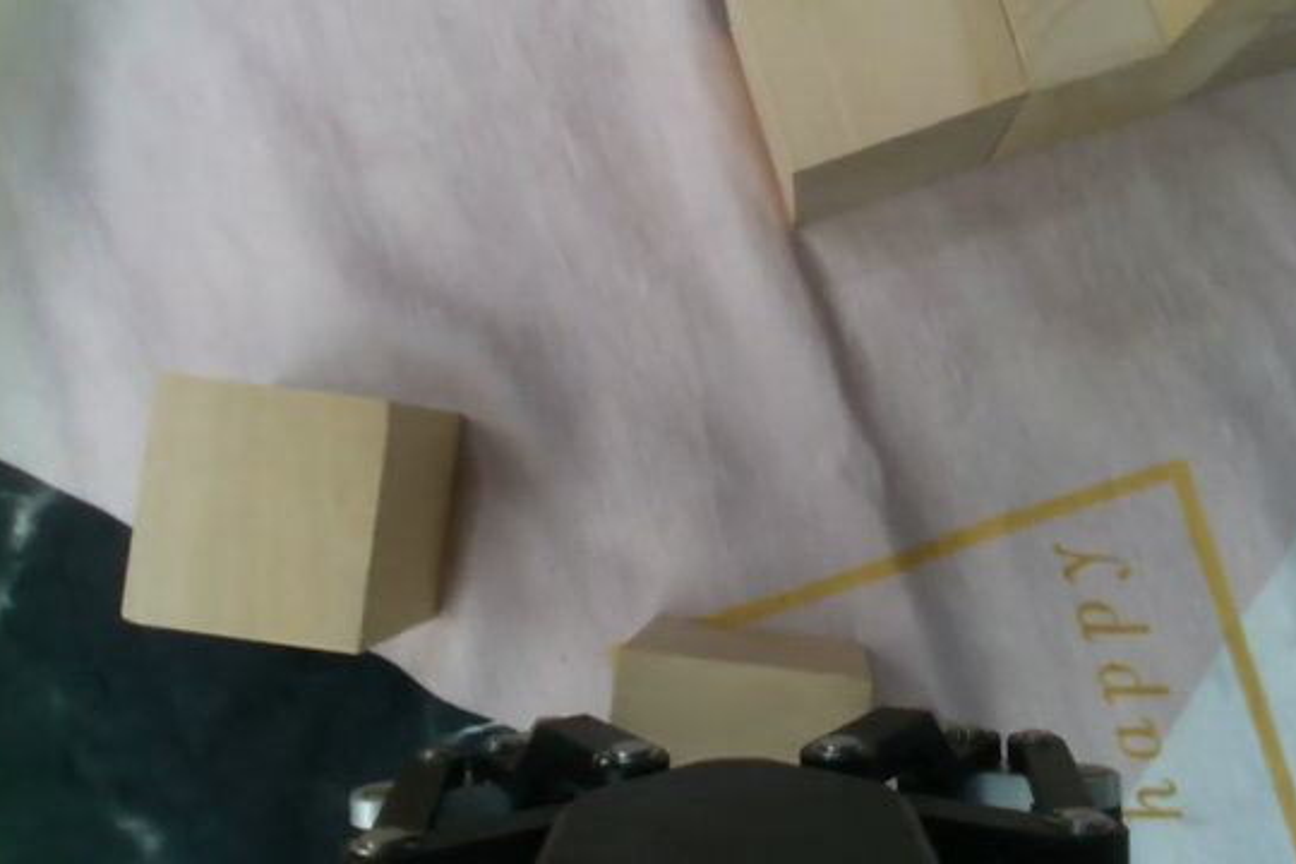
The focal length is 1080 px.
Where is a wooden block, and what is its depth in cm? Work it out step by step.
Position in the image: (284, 555)
Edges: (275, 641), (308, 391)
Size in pixels = sqrt((308 - 275)^2 + (641 - 391)^2) = 252 px
True size ≈ 5.9 cm
Distance from the camera = focal length * true size / size in pixels = 1080 * 5.9 / 252 = 25.3 cm
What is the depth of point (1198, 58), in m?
0.268
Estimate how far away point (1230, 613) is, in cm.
30.3
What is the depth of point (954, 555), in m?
0.307
